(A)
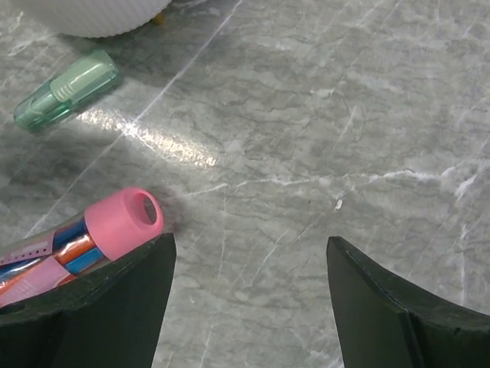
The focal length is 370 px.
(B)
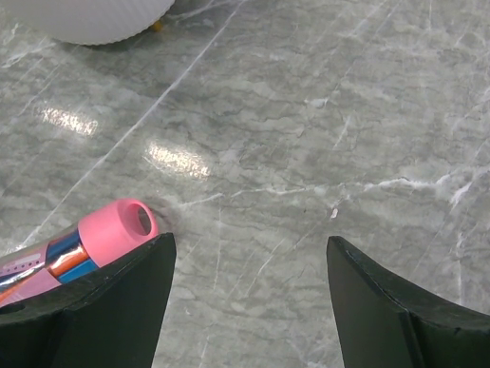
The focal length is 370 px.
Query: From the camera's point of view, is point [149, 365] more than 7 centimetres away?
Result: Yes
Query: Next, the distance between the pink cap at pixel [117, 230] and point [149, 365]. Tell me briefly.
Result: roughly 13.1 centimetres
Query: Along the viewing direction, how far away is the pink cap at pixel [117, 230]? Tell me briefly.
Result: About 23.7 centimetres from the camera.
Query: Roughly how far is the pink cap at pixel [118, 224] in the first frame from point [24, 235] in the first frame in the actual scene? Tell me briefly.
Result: Best guess: 9.8 centimetres.
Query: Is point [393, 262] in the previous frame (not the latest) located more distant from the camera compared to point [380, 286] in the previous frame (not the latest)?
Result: Yes
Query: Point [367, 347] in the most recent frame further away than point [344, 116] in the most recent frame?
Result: No
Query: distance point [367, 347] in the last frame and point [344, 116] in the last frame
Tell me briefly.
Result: It comes to 21.2 centimetres.
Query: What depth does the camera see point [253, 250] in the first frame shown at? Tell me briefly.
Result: It's 26.9 centimetres away.
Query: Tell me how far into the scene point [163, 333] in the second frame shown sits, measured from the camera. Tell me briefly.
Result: 26.4 centimetres or so.
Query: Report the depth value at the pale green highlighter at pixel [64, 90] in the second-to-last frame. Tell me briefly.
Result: About 27.9 centimetres from the camera.
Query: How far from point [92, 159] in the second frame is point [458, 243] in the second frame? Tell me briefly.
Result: approx 27.5 centimetres
